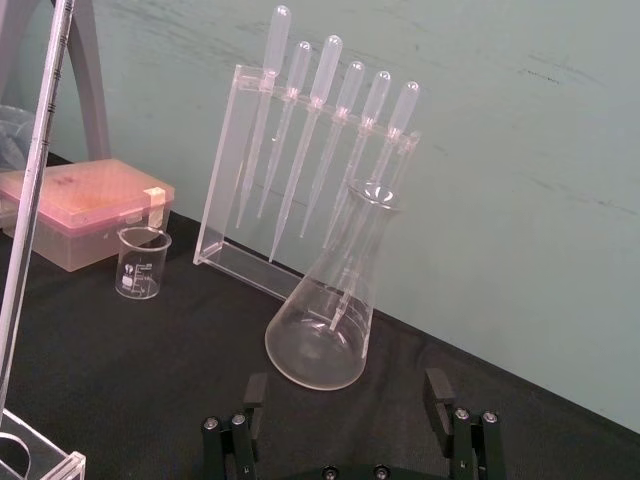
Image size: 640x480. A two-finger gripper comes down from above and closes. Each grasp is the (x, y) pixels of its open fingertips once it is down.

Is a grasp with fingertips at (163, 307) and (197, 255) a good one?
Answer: No

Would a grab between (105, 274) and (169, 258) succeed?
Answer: Yes

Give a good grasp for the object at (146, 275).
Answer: [[101, 263], [179, 270]]

